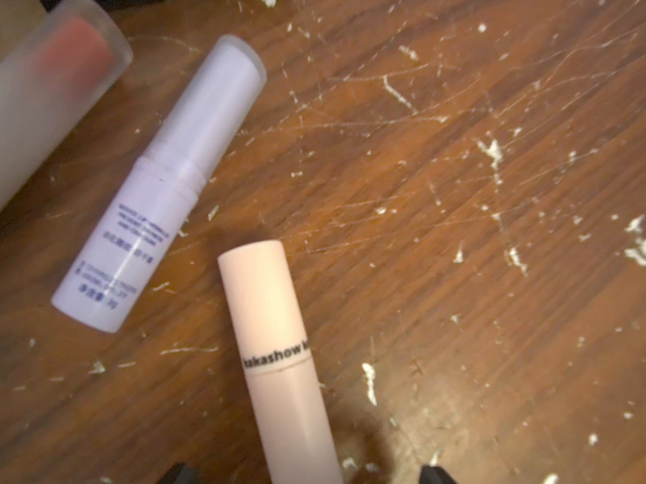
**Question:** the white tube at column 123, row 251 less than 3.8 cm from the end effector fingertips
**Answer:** no

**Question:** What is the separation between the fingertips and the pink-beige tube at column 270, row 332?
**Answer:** 1.5 in

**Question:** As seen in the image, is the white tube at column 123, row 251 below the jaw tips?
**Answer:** no

